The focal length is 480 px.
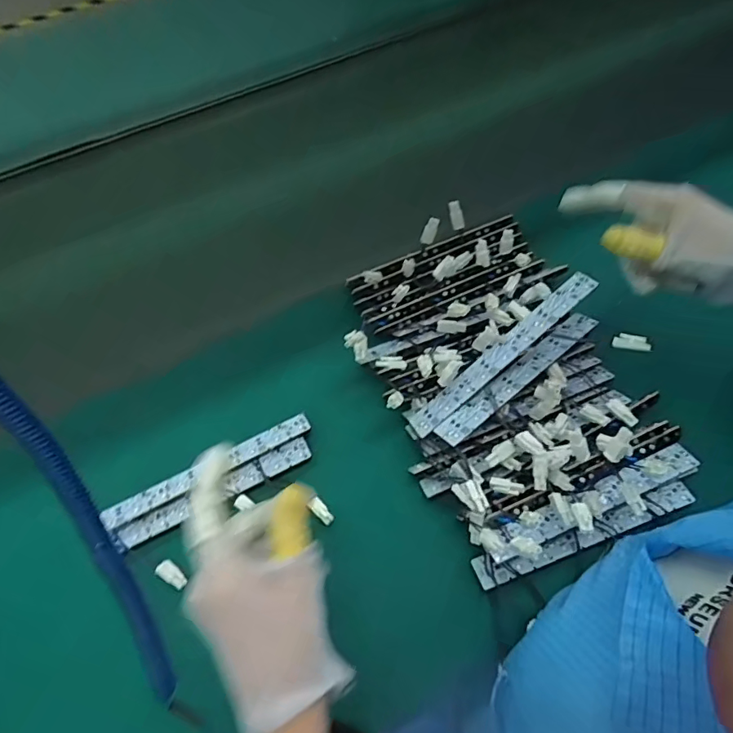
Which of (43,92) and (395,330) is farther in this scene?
(43,92)

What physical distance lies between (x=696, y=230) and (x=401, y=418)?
27.4 centimetres

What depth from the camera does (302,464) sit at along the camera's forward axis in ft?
1.42

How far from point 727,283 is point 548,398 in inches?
6.03

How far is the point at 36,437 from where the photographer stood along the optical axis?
0.17m

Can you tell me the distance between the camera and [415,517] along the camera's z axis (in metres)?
0.43

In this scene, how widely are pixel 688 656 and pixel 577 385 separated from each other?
11.08 inches

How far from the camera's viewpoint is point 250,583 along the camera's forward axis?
0.27 meters

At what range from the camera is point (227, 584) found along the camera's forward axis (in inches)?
10.47

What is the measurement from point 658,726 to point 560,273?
15.87 inches

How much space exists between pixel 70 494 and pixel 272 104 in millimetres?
675

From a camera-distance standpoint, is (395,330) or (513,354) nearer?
(513,354)

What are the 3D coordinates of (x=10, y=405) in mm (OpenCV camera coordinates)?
(-122, 13, 165)

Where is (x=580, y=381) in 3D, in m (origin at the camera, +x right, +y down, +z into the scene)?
(0.199, 0.014, 0.445)

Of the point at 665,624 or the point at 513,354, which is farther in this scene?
the point at 513,354

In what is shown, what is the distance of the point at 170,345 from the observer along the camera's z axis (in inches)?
19.83

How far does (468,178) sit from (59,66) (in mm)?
635

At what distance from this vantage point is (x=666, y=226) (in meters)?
0.36

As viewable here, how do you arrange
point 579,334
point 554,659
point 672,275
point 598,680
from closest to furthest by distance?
point 598,680
point 554,659
point 672,275
point 579,334

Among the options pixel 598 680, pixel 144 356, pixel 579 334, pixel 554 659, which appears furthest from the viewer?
pixel 144 356

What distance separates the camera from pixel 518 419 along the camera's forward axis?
42.4cm

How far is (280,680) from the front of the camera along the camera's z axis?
0.26 meters

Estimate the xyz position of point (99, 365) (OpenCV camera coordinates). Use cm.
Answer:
(-27.2, -0.1, 48.8)
